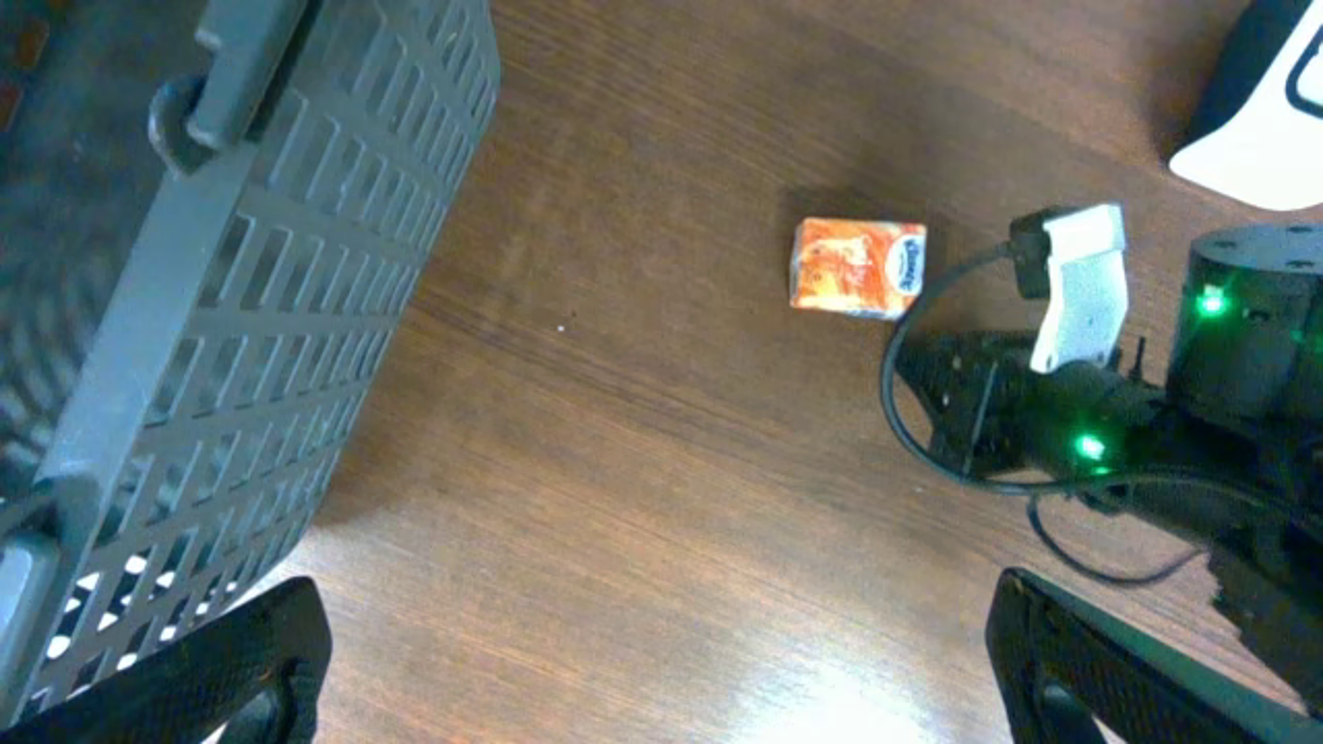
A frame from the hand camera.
For someone behind the camera facing the same way, is the grey basket at (209, 282) on their right-hand side?
=> no
To look directly at the grey basket at (209, 282), should a person facing the camera head-on turn right or left?
=> right
